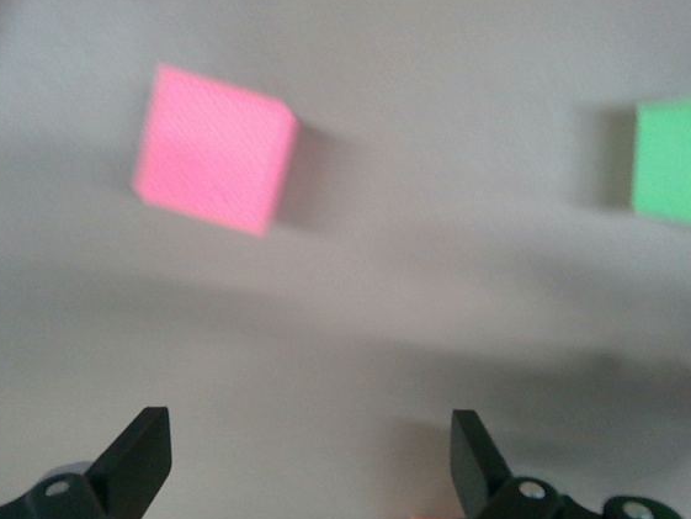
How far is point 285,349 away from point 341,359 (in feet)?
0.12

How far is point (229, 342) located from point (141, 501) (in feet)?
0.58

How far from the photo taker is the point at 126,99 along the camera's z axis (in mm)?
272

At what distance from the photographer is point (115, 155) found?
27.8 cm

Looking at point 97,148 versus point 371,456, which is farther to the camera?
point 371,456

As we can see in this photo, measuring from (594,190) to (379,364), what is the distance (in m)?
0.17

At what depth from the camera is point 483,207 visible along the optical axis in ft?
0.95

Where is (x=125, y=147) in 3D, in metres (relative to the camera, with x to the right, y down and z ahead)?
(-0.130, -0.066, 0.278)

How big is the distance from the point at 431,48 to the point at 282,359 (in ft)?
0.69

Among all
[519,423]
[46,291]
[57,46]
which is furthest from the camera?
[519,423]

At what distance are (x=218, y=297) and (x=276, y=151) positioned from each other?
117 mm

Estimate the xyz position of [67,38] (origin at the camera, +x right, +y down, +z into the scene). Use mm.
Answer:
(-157, -124, 264)

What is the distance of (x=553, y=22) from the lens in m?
0.27

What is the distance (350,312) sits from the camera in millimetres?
303

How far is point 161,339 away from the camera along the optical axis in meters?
0.30

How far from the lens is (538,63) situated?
273mm

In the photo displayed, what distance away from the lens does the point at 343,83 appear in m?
0.27

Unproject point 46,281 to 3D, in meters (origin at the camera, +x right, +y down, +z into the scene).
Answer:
(-0.187, 0.014, 0.294)

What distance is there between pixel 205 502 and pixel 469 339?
0.704 feet

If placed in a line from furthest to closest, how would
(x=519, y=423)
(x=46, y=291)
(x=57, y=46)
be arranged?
(x=519, y=423) → (x=46, y=291) → (x=57, y=46)

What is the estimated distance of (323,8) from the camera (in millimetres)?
264

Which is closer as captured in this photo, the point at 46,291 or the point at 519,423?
the point at 46,291

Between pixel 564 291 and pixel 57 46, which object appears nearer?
pixel 57 46
